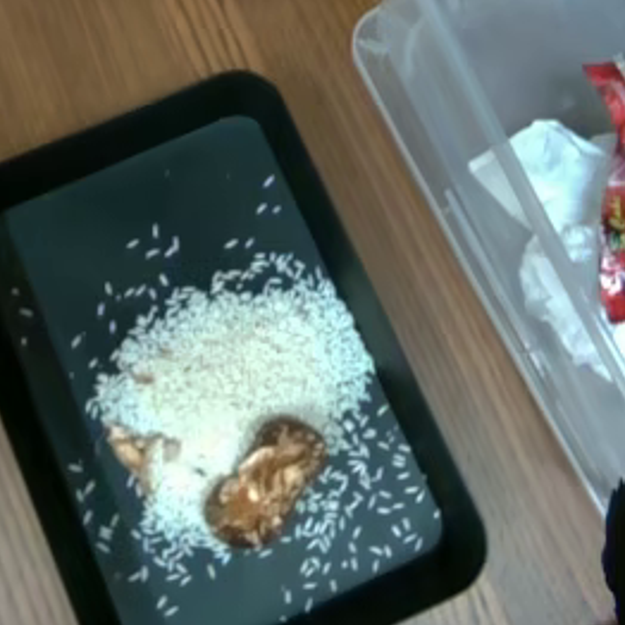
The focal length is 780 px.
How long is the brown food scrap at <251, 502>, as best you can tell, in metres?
0.068
